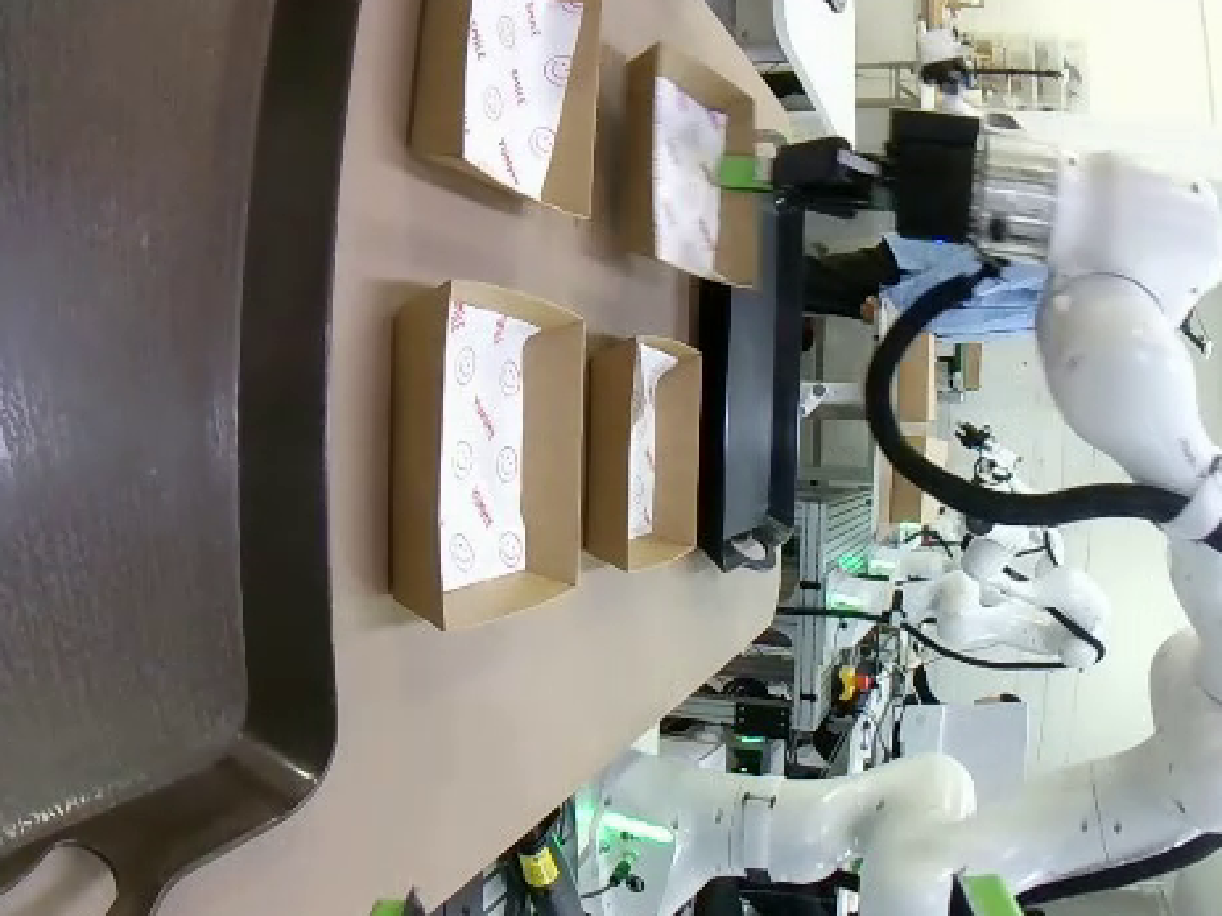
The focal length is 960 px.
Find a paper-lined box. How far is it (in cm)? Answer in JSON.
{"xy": [629, 492], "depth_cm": 57.8}
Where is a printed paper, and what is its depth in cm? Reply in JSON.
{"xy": [523, 32], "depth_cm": 42.7}
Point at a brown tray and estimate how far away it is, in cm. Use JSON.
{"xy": [117, 122], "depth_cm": 22.1}
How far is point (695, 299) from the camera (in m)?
0.781
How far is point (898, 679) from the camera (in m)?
3.067
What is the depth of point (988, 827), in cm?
87.3
